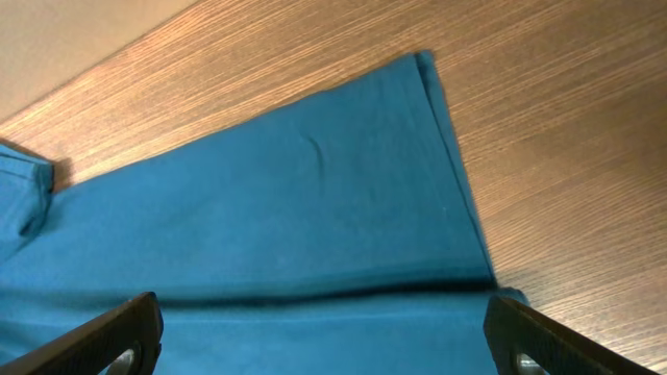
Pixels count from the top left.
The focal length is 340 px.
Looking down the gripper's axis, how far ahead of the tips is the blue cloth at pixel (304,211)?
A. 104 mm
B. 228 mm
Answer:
B
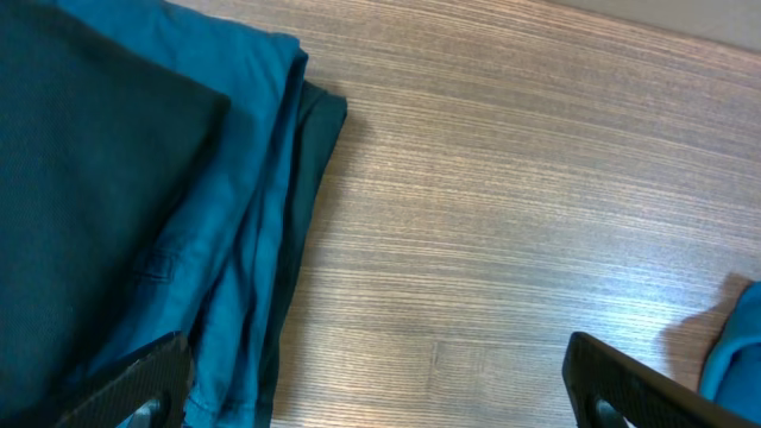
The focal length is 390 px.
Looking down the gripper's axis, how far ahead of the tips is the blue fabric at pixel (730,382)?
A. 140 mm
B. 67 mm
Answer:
A
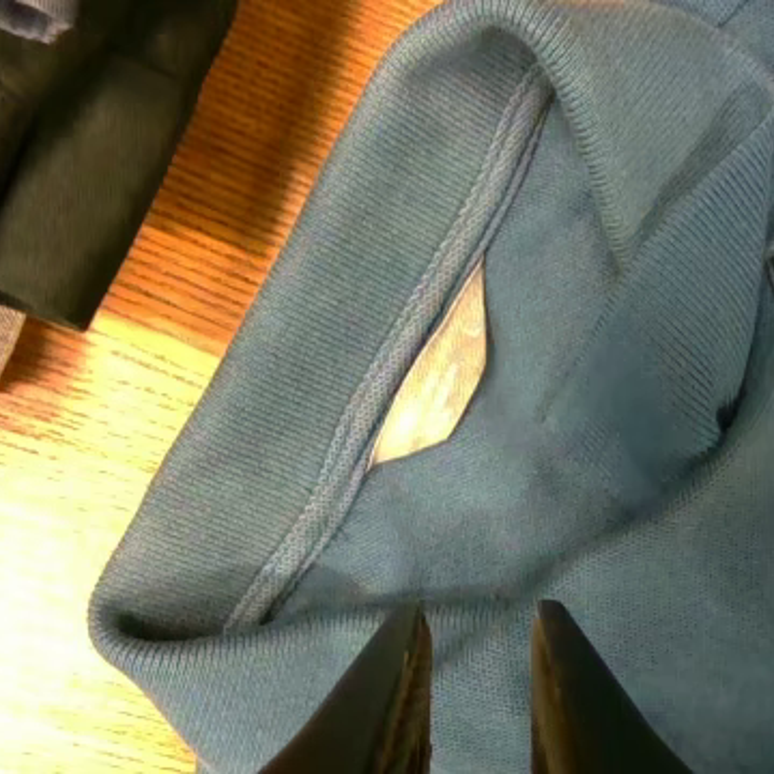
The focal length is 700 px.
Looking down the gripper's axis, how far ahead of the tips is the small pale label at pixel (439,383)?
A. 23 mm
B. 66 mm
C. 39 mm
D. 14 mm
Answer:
B
